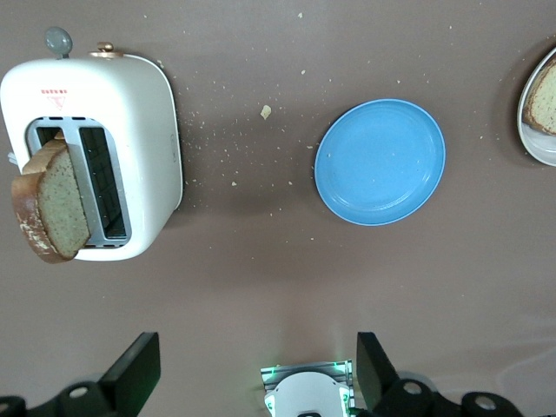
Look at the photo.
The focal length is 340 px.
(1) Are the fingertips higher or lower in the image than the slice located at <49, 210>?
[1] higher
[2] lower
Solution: [2] lower
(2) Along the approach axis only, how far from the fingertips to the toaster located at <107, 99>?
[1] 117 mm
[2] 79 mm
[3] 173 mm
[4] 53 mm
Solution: [3] 173 mm
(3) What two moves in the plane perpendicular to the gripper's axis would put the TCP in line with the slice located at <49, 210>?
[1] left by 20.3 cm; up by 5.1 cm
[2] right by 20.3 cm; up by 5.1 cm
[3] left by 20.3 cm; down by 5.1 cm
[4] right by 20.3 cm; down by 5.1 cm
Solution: [1] left by 20.3 cm; up by 5.1 cm
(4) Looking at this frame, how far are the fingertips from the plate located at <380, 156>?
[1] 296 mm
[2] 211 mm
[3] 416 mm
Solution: [3] 416 mm
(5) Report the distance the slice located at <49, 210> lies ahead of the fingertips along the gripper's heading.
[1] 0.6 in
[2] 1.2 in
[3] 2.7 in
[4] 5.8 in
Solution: [4] 5.8 in
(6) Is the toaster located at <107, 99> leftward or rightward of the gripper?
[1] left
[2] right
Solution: [1] left
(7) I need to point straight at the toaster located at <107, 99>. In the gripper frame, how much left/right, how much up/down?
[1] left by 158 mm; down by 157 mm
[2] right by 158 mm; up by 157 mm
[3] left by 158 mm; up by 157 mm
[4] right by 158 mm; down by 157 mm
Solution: [3] left by 158 mm; up by 157 mm
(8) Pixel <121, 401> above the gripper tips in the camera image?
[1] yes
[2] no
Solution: [2] no
